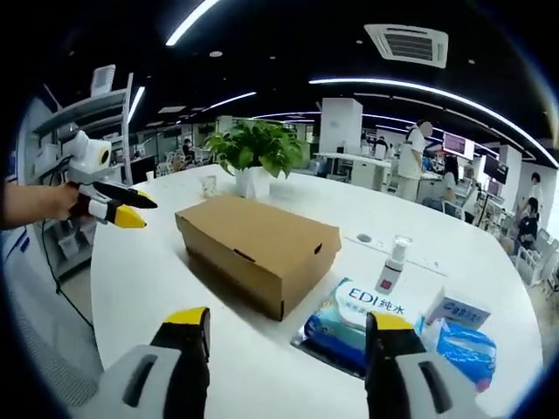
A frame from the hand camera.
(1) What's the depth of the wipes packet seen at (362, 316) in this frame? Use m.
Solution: 0.170 meters
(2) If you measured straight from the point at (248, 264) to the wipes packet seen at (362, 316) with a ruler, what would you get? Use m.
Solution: 0.147 meters
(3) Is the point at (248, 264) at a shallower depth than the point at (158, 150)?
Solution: yes
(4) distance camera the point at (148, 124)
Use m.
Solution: 4.490 meters
